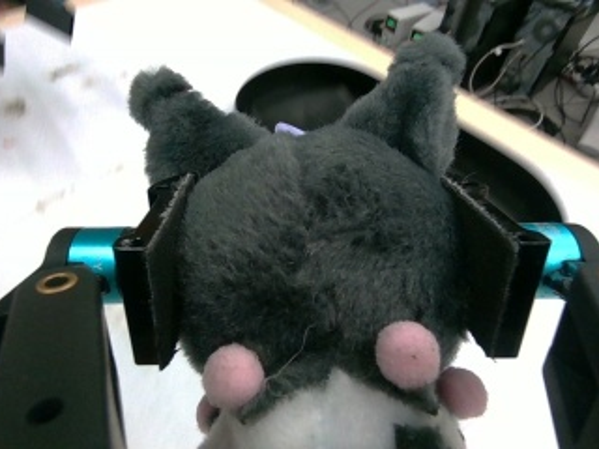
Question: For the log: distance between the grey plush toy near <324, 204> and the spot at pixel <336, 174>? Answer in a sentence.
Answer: The distance is about 0.7 cm.

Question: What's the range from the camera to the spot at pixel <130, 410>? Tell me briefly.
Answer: 22.4 cm from the camera.

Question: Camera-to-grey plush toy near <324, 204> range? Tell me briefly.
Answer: 8.8 cm.

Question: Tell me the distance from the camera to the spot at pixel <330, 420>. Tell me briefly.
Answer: 7.3 cm, roughly.

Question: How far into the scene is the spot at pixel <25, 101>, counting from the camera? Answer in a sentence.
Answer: It's roughly 39.1 cm from the lens.

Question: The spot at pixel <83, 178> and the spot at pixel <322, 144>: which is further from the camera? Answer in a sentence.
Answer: I'd go with the spot at pixel <83, 178>.

